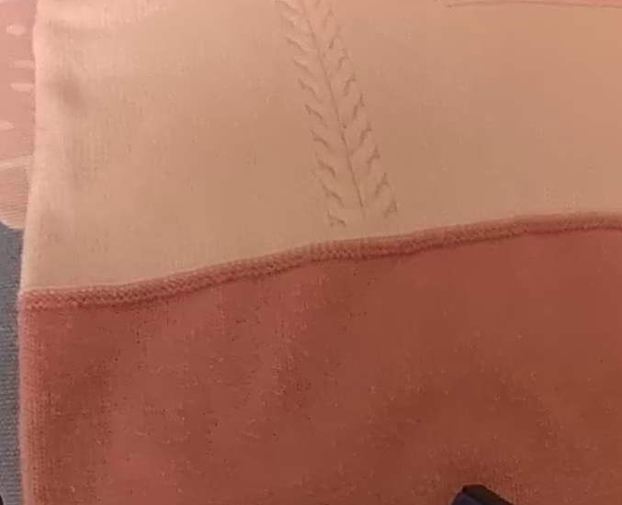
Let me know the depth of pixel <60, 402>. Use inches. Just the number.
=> 6.8
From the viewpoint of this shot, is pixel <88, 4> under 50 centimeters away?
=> Yes.
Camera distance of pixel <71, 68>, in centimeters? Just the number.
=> 22.3
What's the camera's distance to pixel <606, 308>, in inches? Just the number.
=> 7.8
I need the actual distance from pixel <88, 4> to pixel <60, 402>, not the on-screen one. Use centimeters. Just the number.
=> 15.2
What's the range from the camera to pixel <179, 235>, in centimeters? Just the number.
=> 19.8
